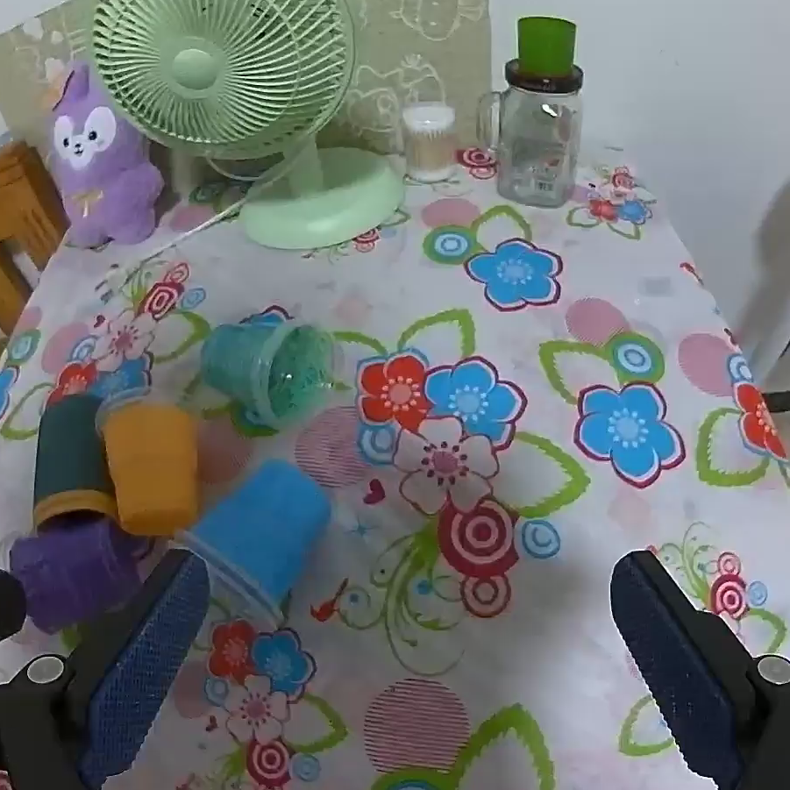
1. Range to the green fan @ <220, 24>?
about 27.7 cm
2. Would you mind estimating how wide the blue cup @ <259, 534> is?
about 5.9 cm
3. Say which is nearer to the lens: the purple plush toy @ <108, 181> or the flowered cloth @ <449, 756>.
the flowered cloth
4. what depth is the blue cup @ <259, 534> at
about 27.5 cm
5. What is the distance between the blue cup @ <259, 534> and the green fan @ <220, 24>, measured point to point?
about 32.6 cm
